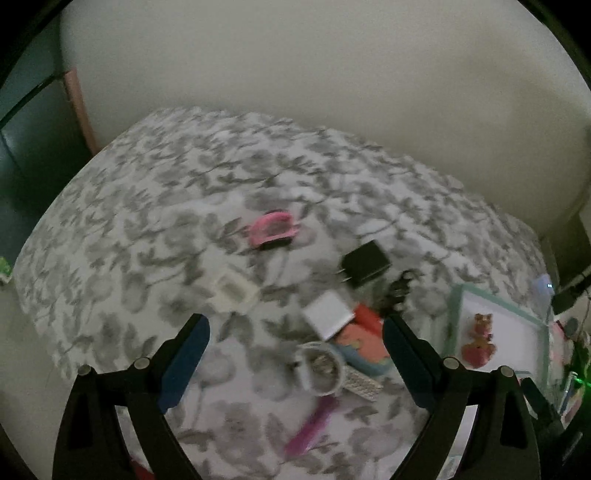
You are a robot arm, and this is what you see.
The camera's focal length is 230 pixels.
please estimate depth for the purple stick at 310,429
Roughly is fine. 18 cm
Tell me if the orange-and-coral toy at 364,333 is nearer to the camera than 46 cm. Yes
Okay, the spot at pixel 204,327 versus the white square case at 233,292: which one's closer to the camera? The spot at pixel 204,327
Is the pink clip at 273,232 more than 60 cm from where the picture was taken? No
How far away does the white block at 329,313 sit from the point where this was shot? Roughly is fine. 23 cm
